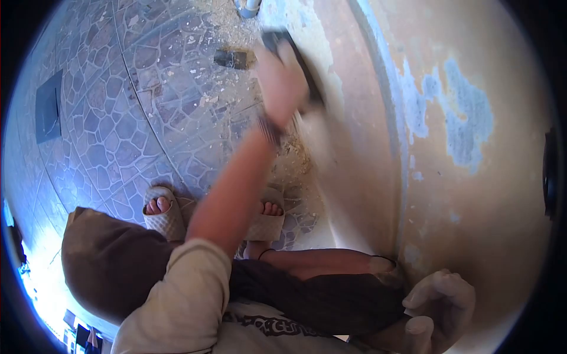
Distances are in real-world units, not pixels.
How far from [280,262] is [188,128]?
1.191 feet

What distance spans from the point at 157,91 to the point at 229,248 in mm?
358

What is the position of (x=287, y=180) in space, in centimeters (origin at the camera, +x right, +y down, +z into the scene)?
(2.1, 1.8, 46.8)

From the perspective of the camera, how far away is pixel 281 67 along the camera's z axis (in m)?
0.20

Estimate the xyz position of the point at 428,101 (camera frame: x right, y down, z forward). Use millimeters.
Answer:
(104, -51, 88)

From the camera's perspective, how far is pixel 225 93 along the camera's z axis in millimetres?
348

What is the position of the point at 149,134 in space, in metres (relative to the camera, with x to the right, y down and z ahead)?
(-0.304, -0.093, 0.334)

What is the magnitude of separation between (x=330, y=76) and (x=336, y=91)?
0.02m

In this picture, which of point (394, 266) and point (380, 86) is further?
point (394, 266)

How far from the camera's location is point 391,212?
7.95 inches

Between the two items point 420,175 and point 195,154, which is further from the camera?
point 195,154

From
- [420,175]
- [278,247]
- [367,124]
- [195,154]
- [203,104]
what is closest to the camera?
[420,175]

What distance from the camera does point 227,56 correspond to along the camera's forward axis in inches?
12.26

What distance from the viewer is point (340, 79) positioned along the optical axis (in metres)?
0.18

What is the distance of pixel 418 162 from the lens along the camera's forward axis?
0.12 metres

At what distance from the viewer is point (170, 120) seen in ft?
1.11

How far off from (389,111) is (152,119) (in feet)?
1.44

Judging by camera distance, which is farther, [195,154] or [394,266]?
[195,154]

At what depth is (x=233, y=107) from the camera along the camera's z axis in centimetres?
36.5

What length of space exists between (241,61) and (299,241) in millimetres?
543

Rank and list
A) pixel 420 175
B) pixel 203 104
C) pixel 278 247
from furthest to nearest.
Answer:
1. pixel 278 247
2. pixel 203 104
3. pixel 420 175

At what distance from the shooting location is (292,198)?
1.627 ft

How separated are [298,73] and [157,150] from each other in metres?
0.35
